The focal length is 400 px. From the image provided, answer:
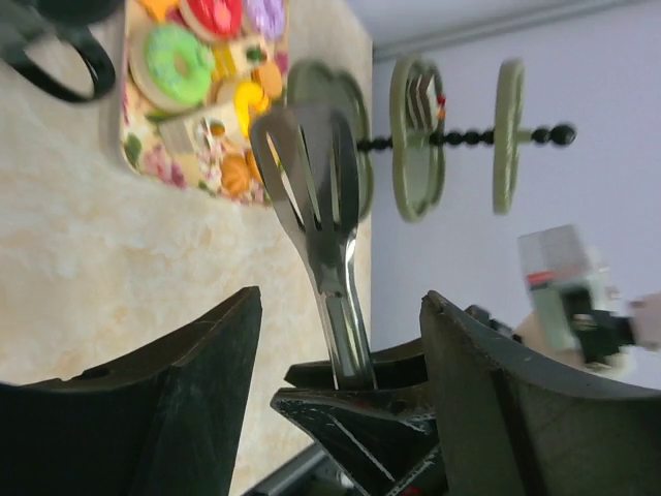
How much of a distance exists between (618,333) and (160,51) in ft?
1.113

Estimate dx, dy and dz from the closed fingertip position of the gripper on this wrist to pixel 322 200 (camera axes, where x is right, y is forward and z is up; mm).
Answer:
(-6, 14, 38)

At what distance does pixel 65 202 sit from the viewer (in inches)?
10.85

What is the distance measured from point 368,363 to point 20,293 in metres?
0.222

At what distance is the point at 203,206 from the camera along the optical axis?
39.2cm

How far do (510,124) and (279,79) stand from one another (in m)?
0.269

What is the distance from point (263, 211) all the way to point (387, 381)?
304mm

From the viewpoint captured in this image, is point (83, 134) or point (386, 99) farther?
point (386, 99)

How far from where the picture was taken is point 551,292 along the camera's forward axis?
14.8 cm

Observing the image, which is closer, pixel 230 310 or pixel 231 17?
pixel 230 310

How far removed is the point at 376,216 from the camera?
2.764 ft

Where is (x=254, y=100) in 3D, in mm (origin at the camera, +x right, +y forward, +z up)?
(-82, 405, 149)

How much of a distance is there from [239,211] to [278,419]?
261mm

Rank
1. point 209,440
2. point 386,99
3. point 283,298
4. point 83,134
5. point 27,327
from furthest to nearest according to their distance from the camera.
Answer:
point 386,99 → point 283,298 → point 83,134 → point 27,327 → point 209,440

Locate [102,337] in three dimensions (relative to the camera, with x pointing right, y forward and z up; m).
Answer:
(-0.174, 0.298, -0.066)

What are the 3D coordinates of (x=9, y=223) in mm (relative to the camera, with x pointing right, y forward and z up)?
(-201, 246, 15)

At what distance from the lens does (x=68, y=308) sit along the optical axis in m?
0.277

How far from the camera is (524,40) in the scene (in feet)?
2.403

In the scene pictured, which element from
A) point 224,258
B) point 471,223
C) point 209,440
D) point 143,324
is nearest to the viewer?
point 209,440

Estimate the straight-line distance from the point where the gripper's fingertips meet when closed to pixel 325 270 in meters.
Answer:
0.027

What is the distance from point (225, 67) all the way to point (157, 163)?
0.377 feet

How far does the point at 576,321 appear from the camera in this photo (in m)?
0.146

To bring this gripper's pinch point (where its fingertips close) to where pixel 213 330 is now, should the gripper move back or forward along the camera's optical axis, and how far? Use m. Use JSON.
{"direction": "back", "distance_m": 0.047}

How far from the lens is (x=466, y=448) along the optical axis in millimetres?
94

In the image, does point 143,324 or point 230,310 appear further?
point 143,324

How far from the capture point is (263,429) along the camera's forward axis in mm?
472

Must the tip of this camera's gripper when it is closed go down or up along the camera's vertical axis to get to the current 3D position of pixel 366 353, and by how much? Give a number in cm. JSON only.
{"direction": "down", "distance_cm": 3.4}
